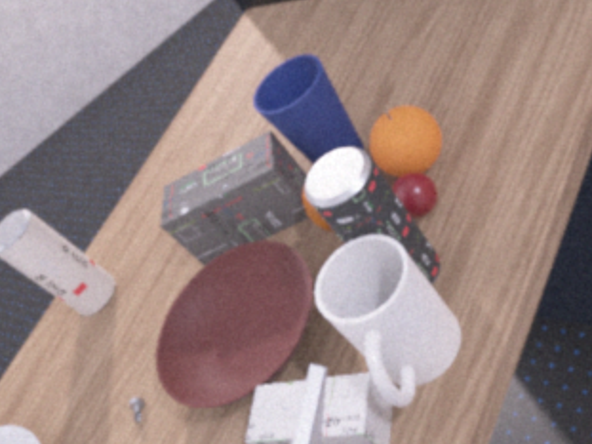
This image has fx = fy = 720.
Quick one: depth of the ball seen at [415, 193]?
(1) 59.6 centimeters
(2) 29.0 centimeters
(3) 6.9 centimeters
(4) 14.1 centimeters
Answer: (1)
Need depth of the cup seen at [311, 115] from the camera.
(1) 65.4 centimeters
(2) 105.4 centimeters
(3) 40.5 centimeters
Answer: (1)
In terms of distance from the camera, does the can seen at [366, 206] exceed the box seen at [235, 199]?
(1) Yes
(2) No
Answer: (2)
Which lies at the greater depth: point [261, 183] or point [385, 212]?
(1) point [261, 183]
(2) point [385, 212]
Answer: (1)
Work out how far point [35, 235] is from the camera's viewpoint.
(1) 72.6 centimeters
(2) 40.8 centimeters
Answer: (1)
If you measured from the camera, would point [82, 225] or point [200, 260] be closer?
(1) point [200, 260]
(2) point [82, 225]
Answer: (1)
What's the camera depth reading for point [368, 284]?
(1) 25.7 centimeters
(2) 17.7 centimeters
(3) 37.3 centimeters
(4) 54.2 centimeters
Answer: (4)
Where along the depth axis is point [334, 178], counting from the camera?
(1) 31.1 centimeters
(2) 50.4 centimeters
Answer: (2)
